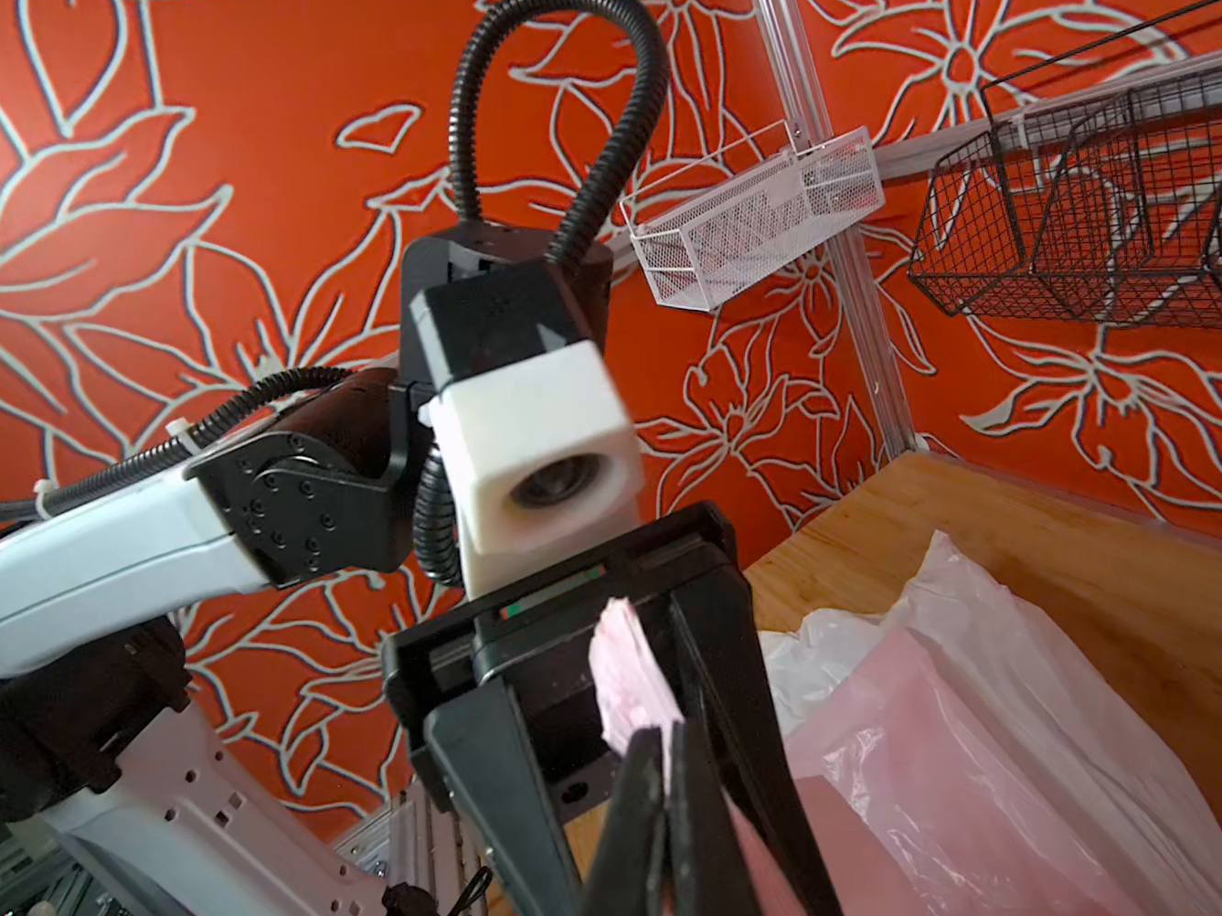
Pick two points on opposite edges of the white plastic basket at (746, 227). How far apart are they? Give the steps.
Real span ≈ 28.4 cm
Edge pixels: (647, 279), (875, 166)
Apparent span = √((875 − 647)² + (279 − 166)²) = 254 px
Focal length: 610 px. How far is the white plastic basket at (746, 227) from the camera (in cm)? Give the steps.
Depth = focal length × real span ÷ apparent span = 610 × 28.4 ÷ 254 = 68.2 cm
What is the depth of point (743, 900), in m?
0.063
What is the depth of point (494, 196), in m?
0.672
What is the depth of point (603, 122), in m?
0.709
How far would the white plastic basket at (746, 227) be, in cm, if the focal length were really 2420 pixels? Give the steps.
Depth = focal length × real span ÷ apparent span = 2420 × 28.4 ÷ 254 = 270.6 cm
